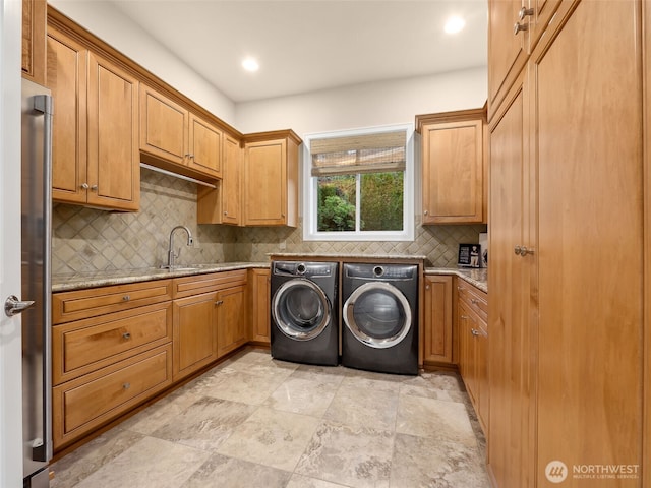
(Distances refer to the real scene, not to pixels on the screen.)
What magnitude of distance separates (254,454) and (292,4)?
3090 mm

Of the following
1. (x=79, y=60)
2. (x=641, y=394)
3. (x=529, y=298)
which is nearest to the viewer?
(x=641, y=394)

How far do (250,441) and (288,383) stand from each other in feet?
2.41

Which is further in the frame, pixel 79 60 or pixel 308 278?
pixel 308 278

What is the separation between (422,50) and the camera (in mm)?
2779

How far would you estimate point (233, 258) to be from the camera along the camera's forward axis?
3871 mm

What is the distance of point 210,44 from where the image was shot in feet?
8.86

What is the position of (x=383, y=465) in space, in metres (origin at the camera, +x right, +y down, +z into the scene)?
(0.30, 1.14, 1.49)

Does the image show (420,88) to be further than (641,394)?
Yes

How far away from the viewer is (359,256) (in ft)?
8.84

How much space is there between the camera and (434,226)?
318 cm

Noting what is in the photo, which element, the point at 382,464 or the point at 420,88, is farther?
the point at 420,88

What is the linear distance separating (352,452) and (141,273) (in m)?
1.85

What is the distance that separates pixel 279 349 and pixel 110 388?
142cm

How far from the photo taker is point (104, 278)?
1.79 meters

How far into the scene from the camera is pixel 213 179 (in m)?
3.13

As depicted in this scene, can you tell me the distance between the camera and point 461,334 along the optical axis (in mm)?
2324

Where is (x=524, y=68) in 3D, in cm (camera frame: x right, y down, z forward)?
(64, -56, 92)

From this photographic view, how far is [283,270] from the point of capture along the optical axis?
2842 mm

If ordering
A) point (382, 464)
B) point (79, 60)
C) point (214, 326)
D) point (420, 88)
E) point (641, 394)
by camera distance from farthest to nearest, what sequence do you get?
point (420, 88), point (214, 326), point (79, 60), point (382, 464), point (641, 394)

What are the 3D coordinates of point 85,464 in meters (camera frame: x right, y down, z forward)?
(-1.22, 1.12, 1.47)

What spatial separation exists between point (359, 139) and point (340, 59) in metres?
0.83

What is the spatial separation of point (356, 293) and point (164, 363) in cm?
160
